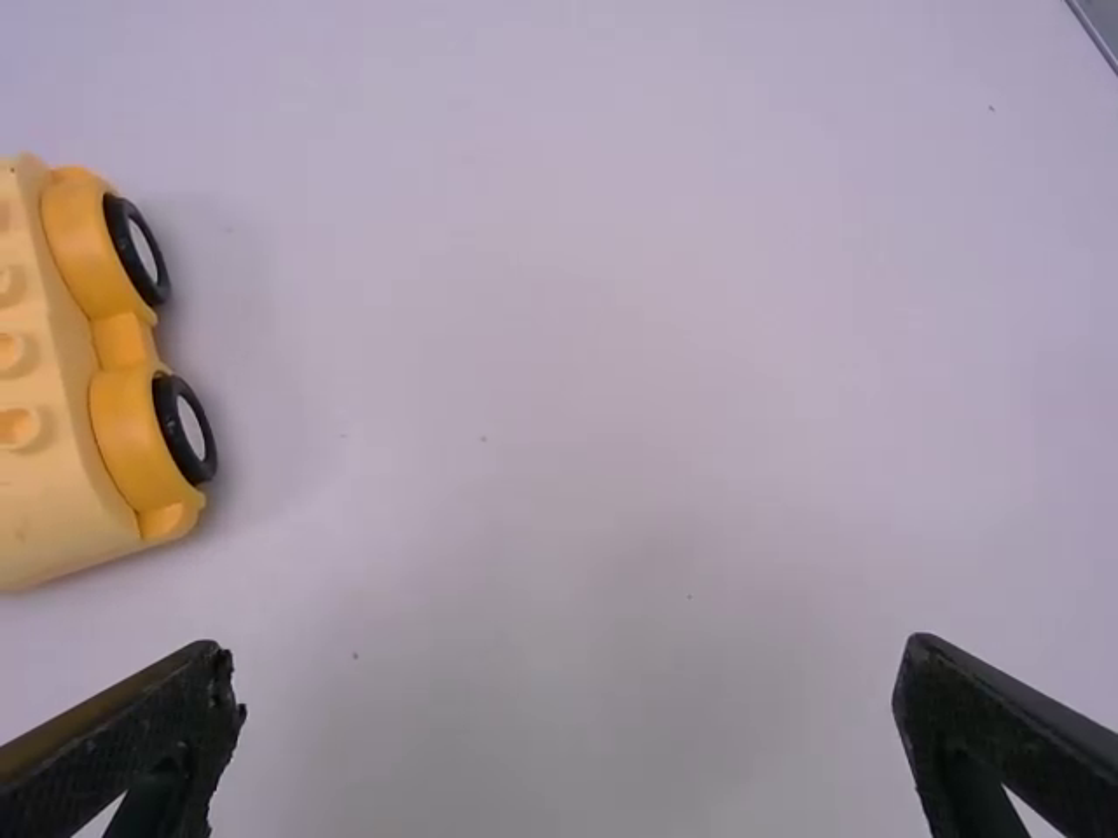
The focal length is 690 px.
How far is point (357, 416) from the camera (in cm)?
17.9
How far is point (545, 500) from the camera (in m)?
0.182
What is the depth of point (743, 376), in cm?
20.0
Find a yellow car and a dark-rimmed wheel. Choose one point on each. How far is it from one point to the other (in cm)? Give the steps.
Yellow car: pixel (107, 437), depth ≈ 13.6 cm
Dark-rimmed wheel: pixel (187, 435), depth ≈ 14.9 cm
Difference across the image ≈ 0.9 cm
Depth difference = 14.9 - 13.6 = 1.3 cm
Straight-line distance = sqrt(difference across the image^2 + depth difference^2) = sqrt(0.9^2 + 1.3^2) = 1.6 cm
